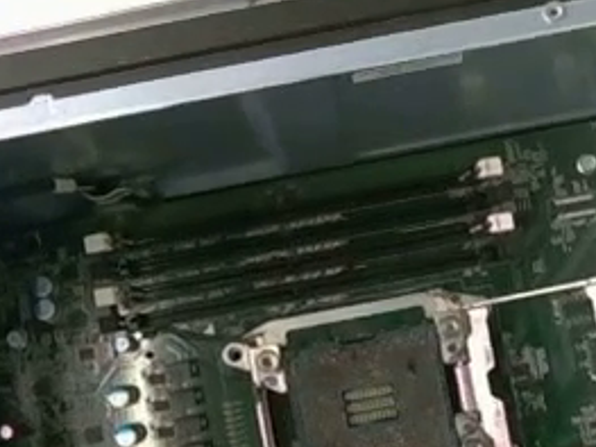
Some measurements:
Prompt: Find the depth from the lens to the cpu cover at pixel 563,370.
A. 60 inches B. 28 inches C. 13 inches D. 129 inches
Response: C

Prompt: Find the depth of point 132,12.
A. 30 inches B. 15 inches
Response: B

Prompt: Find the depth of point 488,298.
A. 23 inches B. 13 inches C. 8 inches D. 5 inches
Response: B

